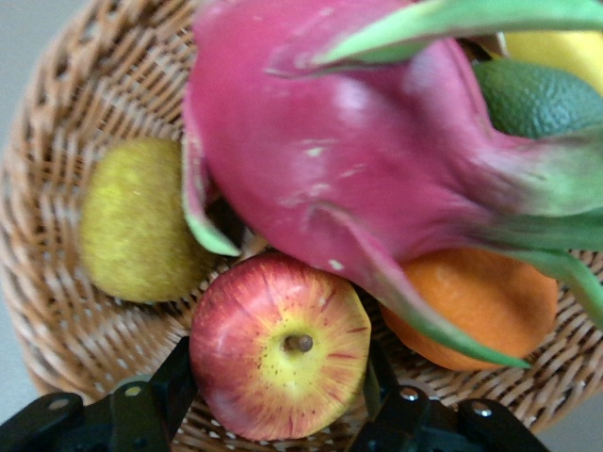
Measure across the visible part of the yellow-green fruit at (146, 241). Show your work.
Actual size ≈ 6.3 cm
Edges: (111, 149), (169, 300)
Size in the image = √((169 - 111)² + (300 - 149)²) = 162 px
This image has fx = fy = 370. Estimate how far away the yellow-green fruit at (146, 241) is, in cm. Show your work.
Depth = focal length · actual size / size in the image = 370 · 6.3 / 162 = 14.4 cm
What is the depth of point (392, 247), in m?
0.112
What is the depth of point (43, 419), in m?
0.096
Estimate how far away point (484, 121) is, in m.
0.097
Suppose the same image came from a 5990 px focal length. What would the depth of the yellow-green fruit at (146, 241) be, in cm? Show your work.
Depth = focal length · actual size / size in the image = 5990 · 6.3 / 162 = 232.9 cm
